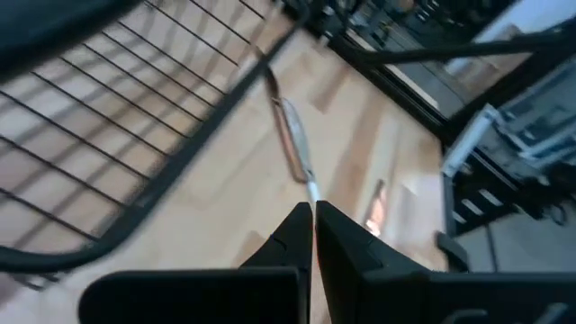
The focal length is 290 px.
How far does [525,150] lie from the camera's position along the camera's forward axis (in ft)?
7.56

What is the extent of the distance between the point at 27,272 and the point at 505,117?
10.166 feet

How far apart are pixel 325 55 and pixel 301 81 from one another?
0.14 metres

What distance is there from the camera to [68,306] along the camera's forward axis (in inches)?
6.37

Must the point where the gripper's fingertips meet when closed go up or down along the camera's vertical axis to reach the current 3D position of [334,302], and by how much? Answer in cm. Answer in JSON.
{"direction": "down", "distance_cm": 1.9}

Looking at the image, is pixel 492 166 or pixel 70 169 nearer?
pixel 70 169

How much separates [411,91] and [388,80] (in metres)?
0.06

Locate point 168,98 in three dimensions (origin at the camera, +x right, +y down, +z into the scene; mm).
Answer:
(-119, -65, 284)

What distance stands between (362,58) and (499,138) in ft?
8.49

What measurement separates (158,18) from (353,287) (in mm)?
388

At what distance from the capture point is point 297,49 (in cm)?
49.4

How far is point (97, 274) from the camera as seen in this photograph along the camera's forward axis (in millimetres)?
177

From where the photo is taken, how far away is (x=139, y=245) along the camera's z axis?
0.649ft

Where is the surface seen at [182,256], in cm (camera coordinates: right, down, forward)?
(-7.7, 6.6, 20.8)

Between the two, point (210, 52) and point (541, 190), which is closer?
point (210, 52)

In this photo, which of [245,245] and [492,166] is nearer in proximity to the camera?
[245,245]

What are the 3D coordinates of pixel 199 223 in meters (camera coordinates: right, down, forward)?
(-0.071, 0.046, 0.229)

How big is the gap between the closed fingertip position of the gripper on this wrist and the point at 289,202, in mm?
182

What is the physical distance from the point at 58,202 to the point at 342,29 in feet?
1.80

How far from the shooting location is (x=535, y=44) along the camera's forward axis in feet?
1.47

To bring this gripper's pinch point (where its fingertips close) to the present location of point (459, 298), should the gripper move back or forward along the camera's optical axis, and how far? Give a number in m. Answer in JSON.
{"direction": "back", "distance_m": 0.074}

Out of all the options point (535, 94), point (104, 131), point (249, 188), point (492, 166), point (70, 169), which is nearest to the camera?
point (70, 169)

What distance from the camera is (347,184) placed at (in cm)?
35.4

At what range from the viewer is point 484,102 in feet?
1.73

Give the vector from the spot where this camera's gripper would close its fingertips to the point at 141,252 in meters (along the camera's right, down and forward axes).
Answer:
(-0.111, 0.040, 0.087)

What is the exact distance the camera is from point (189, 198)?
23.7 cm

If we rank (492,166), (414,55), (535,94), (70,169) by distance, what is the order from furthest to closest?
(535,94)
(492,166)
(414,55)
(70,169)
